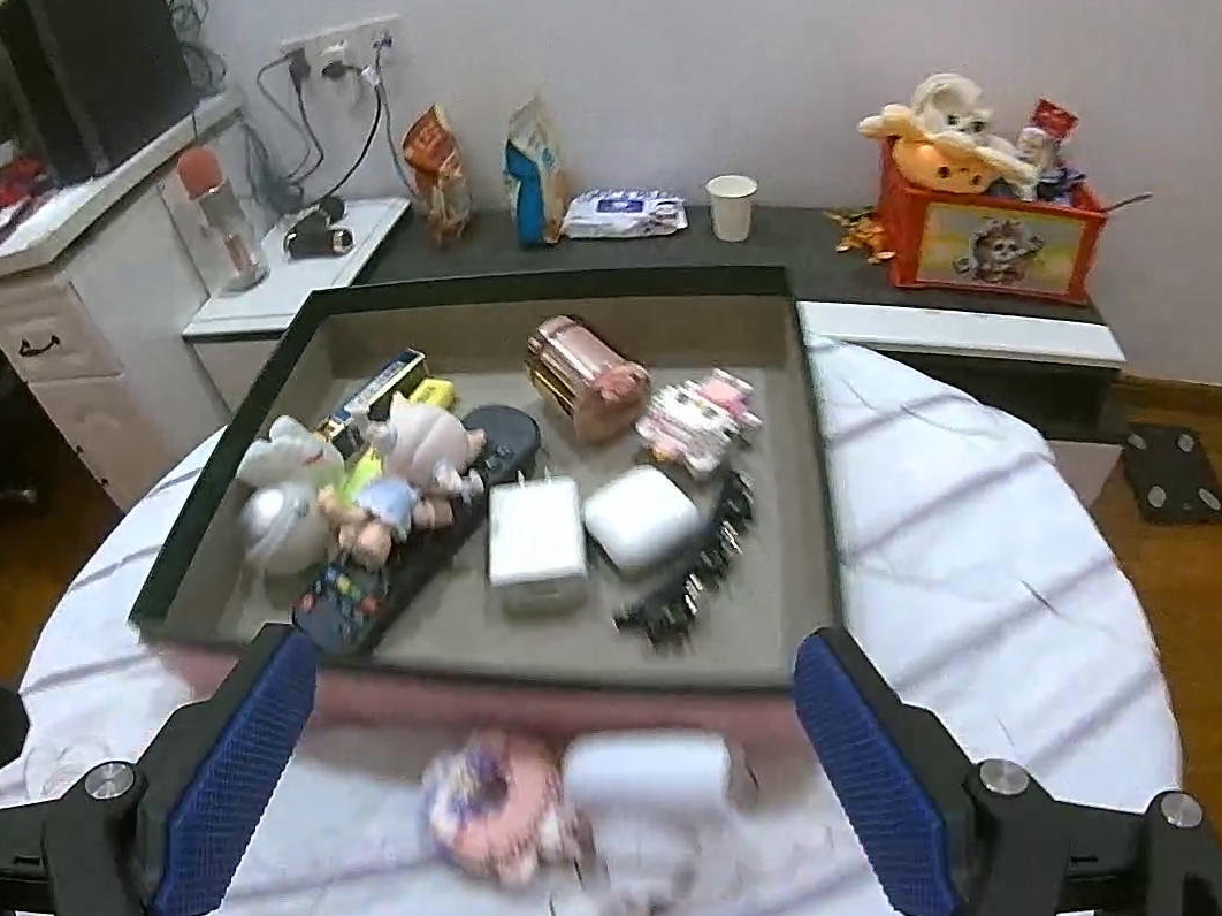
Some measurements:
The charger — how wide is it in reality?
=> around 4.2 cm
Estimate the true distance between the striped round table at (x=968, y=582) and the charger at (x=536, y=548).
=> around 18.9 cm
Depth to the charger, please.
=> around 29.3 cm
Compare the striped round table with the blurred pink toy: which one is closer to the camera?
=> the blurred pink toy
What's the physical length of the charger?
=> around 5.9 cm
